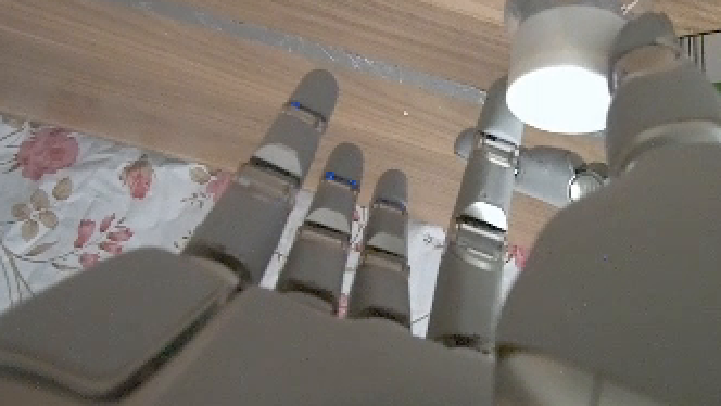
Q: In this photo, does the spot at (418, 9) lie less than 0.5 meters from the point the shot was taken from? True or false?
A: True
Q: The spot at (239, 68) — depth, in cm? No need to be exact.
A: 41 centimeters or so.
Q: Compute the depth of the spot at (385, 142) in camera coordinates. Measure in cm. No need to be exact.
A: The camera is 46 centimeters from the spot at (385, 142).
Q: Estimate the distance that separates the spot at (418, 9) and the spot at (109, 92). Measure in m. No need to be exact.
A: Looks like 0.33 meters.
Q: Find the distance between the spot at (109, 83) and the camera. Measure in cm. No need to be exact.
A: That's 48 centimeters.
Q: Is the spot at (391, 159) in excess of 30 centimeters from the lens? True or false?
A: True
